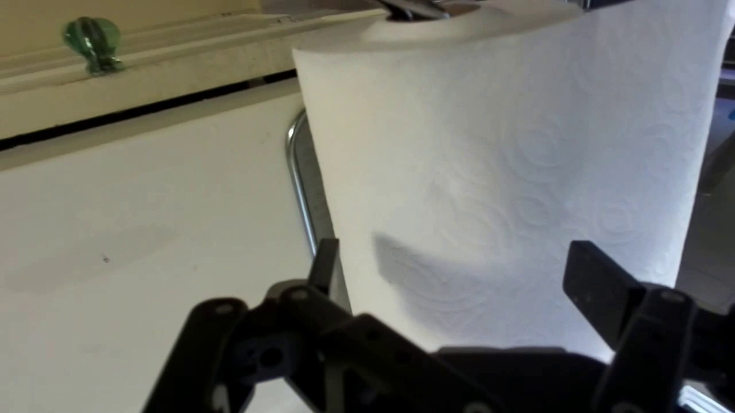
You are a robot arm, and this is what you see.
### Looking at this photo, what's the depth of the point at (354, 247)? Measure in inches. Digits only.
8.0

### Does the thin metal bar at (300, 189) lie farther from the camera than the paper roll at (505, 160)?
yes

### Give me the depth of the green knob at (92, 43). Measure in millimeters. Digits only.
241

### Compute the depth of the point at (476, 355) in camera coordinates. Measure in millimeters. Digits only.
94

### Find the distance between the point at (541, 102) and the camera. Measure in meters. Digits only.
0.149

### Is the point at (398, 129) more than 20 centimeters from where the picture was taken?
no

